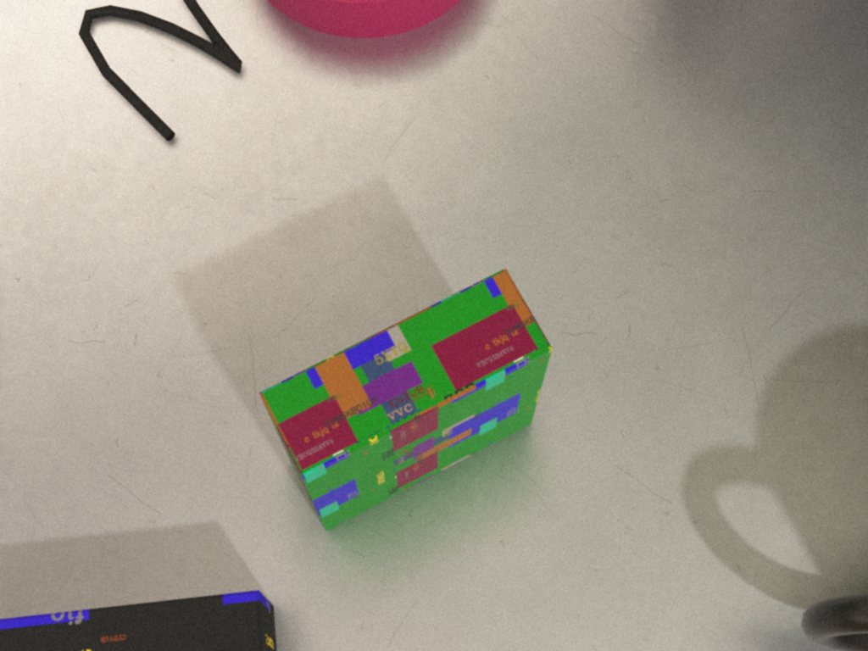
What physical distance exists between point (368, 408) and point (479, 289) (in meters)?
0.044

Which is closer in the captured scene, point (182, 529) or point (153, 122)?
point (182, 529)

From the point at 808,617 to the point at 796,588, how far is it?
6.0 cm

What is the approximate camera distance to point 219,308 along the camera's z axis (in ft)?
1.549

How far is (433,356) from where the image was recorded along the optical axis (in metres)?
0.376

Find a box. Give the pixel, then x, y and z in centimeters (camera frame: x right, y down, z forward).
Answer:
(411, 398), at (-0.6, 1.9, 37.3)

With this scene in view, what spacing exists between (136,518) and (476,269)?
5.38 inches

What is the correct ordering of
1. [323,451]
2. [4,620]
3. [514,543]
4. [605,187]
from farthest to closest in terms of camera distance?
[605,187], [514,543], [4,620], [323,451]

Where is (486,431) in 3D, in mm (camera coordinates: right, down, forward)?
(16, 32, 434)

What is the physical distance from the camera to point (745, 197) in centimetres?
48.4

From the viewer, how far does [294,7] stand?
0.494 meters

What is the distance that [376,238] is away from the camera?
1.573 feet

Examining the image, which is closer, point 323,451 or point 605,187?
point 323,451

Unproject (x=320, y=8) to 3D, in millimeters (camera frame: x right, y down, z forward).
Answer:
(-39, -108, 487)

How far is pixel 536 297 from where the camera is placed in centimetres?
47.3

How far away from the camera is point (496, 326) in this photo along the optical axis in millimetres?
379

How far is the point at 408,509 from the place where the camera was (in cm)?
45.2

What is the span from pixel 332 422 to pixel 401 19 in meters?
0.180
